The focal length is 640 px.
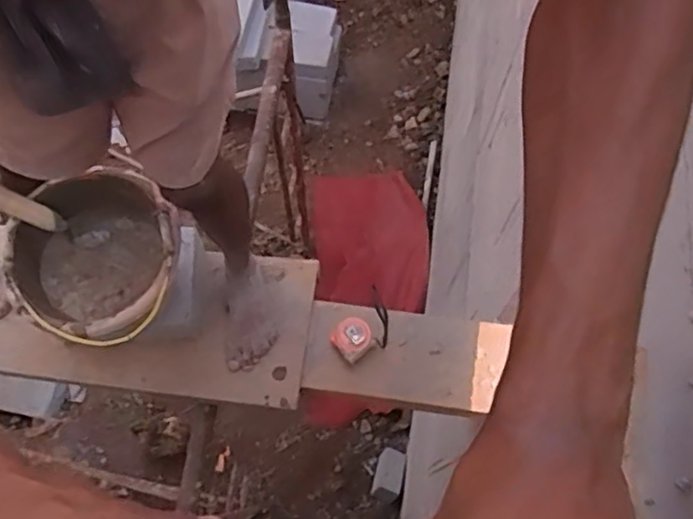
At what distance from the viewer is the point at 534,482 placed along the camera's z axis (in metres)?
0.252

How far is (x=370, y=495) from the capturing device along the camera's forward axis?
2758 mm

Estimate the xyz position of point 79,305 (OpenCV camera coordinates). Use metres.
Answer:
(-0.449, 0.078, 1.083)

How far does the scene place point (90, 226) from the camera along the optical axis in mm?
1099

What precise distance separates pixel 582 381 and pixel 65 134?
0.699m

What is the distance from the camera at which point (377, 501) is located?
274.8 centimetres

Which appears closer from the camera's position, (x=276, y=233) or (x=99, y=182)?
(x=99, y=182)

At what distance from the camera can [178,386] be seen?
48.46 inches

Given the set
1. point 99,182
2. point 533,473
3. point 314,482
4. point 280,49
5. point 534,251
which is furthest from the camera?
point 314,482

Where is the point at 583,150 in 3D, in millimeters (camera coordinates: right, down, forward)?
(106, -49, 286)

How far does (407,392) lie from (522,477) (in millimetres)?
983

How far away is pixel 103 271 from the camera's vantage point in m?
1.090

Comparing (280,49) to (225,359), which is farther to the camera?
(280,49)

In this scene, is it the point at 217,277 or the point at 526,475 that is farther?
the point at 217,277

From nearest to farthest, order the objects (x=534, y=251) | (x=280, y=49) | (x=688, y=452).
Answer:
(x=534, y=251), (x=688, y=452), (x=280, y=49)

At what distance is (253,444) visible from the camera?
2.793 meters

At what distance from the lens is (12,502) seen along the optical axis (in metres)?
0.354

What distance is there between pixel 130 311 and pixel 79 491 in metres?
0.642

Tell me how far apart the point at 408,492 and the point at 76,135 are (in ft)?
7.673

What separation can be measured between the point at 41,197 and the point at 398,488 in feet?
6.946

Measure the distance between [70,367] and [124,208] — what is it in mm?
351

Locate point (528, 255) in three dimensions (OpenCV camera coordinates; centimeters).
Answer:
(8.4, -0.2, 29.8)

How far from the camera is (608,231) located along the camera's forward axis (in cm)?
28.3
